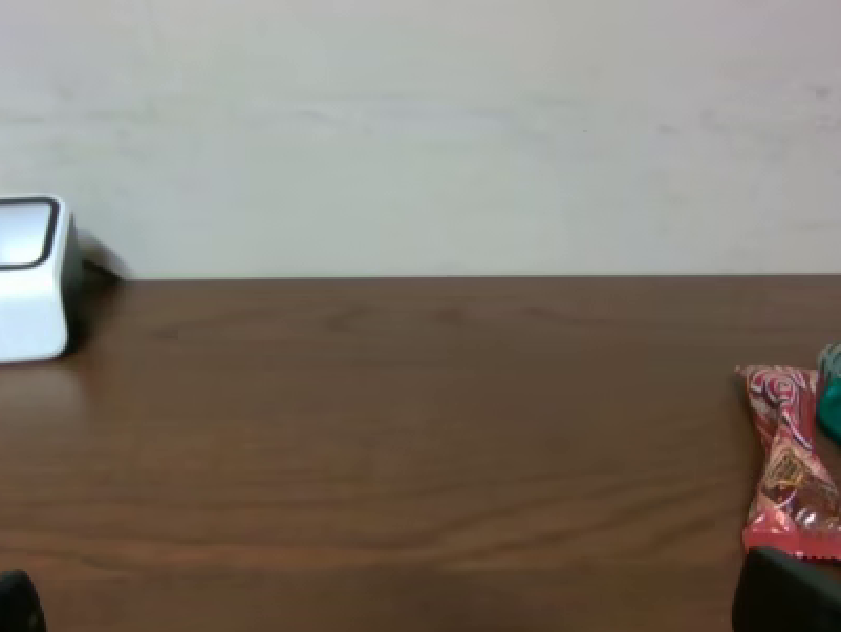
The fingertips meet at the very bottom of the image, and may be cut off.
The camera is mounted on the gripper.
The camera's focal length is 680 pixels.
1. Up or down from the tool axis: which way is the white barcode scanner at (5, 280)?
down
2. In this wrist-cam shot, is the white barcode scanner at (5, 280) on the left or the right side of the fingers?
left
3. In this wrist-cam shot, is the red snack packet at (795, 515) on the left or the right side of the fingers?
right
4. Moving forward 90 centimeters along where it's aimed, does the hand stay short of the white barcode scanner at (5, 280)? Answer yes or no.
No
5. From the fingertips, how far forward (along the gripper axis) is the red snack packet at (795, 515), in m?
0.198
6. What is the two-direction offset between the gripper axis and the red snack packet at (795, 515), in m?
0.202 right, 0.125 down
